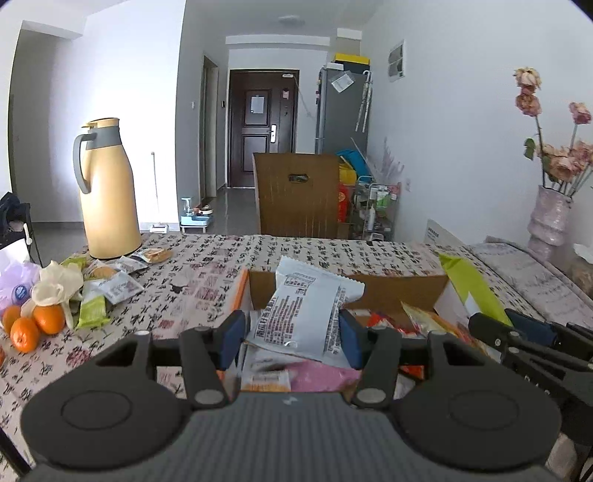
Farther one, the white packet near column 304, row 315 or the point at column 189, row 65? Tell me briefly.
The point at column 189, row 65, I'd say.
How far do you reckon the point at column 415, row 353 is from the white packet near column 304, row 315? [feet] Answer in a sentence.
They're about 0.2 ft apart.
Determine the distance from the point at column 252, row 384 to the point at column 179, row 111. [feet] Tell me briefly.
Looks like 9.3 ft.
